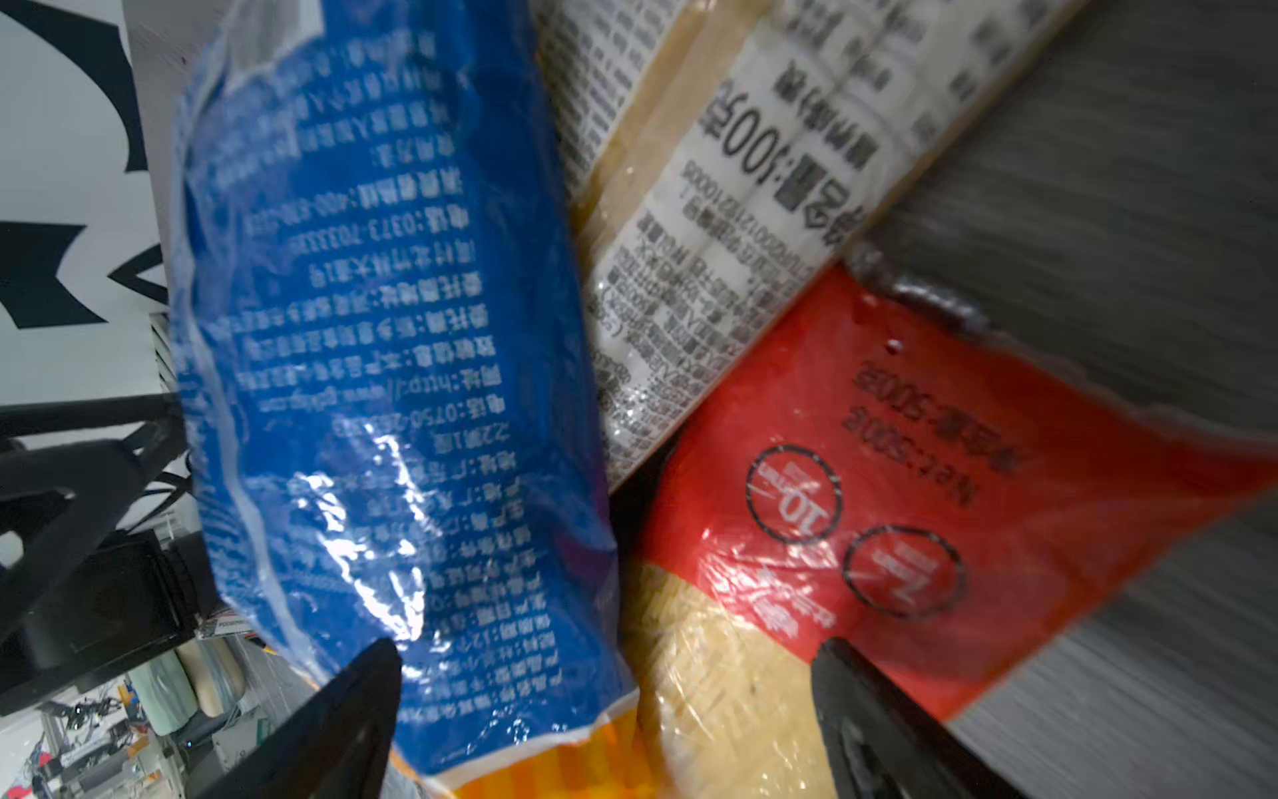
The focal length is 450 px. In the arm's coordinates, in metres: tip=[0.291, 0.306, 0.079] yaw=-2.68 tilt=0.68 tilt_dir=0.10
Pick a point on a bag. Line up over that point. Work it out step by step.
Bag: pixel (907, 501)
Going straight down, the gripper lands at: (681, 579)
Offset right in the image: about 0.047 m
Offset up in the image: about 0.034 m
Image right, in the arm's axes = (cos(yaw), sin(yaw)) = (cos(-2.68), sin(-2.68)) = (-0.895, -0.445)
Image up, in the arm's axes = (-sin(yaw), cos(yaw)) = (0.445, -0.895)
Move = offset right * image right + offset up * image up = 0.047 * (-0.895, -0.445) + 0.034 * (0.445, -0.895) = (-0.027, -0.051) m
Goal = tip + move = (0.291, 0.306) + (-0.027, -0.051) = (0.264, 0.255) m
Length of the move = sqrt((-0.027)^2 + (-0.051)^2) = 0.058 m
Lined up before the move (within 0.02 m)? 0.058 >= 0.02, so no
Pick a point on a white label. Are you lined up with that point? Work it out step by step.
White label: pixel (849, 84)
Going straight down, the gripper lands at: (681, 579)
Offset right in the image: about 0.031 m
Offset up in the image: about 0.101 m
Image right, in the arm's axes = (cos(yaw), sin(yaw)) = (cos(-2.68), sin(-2.68)) = (-0.895, -0.445)
Image up, in the arm's axes = (-sin(yaw), cos(yaw)) = (0.445, -0.895)
Move = offset right * image right + offset up * image up = 0.031 * (-0.895, -0.445) + 0.101 * (0.445, -0.895) = (0.017, -0.104) m
Goal = tip + move = (0.291, 0.306) + (0.017, -0.104) = (0.308, 0.202) m
Length of the move = sqrt(0.017^2 + (-0.104)^2) = 0.105 m
Lined up (within 0.02 m)? 0.105 >= 0.02, so no
